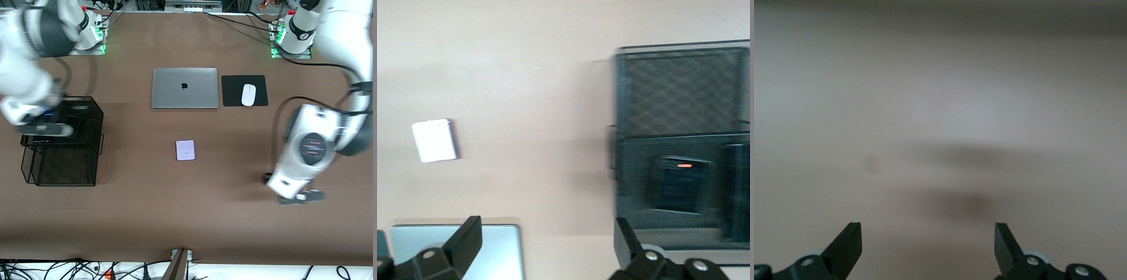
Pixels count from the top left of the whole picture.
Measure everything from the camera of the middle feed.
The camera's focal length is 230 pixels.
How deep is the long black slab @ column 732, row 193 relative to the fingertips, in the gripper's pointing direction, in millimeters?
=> Still 155 millimeters.
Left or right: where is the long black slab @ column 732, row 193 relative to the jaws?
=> I'm going with right.
